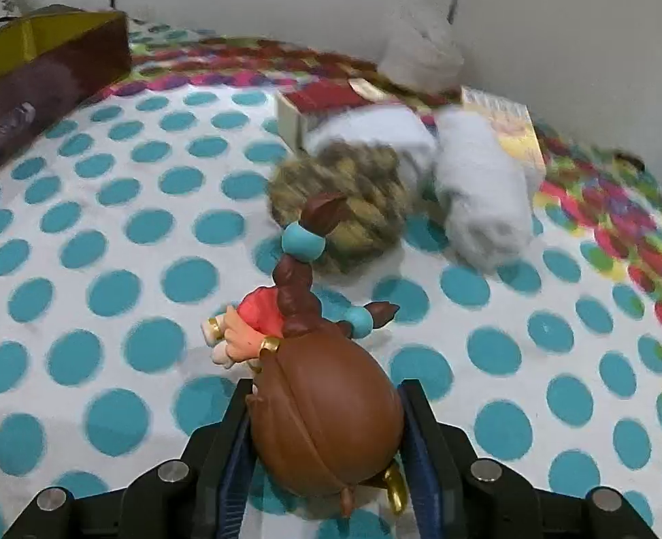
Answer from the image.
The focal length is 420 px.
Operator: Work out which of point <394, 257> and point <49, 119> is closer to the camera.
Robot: point <394, 257>
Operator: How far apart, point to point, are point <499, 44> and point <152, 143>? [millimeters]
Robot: 284 millimetres
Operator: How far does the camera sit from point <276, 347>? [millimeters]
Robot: 106 millimetres
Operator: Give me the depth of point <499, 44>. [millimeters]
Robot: 300 millimetres
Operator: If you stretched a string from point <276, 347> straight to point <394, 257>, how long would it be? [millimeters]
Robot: 95 millimetres
